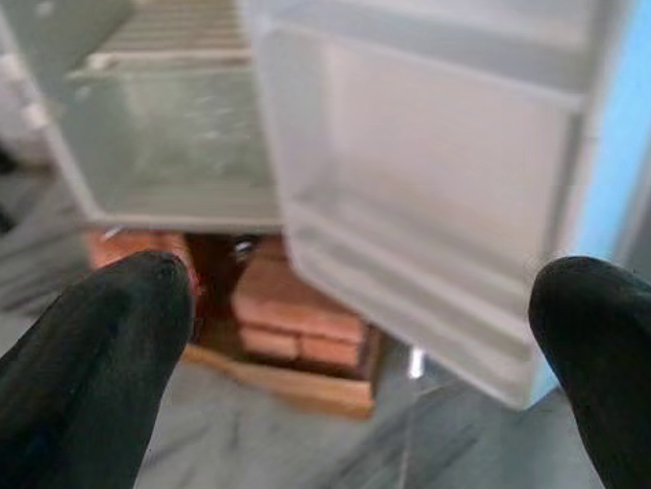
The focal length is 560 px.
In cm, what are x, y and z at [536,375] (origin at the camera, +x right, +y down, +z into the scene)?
(20.1, 12.5, 52.7)

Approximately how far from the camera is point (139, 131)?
38.04 inches

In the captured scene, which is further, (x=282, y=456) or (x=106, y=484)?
(x=282, y=456)

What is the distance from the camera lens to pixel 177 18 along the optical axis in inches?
36.09

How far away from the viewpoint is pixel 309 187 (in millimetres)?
675

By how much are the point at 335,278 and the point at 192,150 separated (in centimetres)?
41.9

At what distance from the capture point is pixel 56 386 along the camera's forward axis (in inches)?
2.42

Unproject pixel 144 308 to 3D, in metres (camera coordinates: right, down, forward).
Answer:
(-0.026, 0.009, 0.079)

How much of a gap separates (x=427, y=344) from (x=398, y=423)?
31.6 cm

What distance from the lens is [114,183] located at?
980 millimetres

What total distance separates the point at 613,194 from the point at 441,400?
58.2 cm

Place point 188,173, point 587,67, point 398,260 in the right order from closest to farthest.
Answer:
point 587,67 → point 398,260 → point 188,173

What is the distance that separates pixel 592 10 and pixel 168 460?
0.836m

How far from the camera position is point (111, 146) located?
96.6 cm

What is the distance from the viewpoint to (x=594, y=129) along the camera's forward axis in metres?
0.364

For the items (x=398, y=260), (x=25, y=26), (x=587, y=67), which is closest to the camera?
(x=587, y=67)

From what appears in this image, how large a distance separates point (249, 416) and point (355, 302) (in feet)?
1.162

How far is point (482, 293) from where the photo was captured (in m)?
0.554

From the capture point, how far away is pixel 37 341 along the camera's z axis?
68mm

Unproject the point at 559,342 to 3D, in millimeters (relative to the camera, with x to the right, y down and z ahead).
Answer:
(39, 16, 93)

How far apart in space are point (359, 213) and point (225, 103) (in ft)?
1.094

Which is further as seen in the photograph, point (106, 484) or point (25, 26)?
point (25, 26)

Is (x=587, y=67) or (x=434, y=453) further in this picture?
(x=434, y=453)
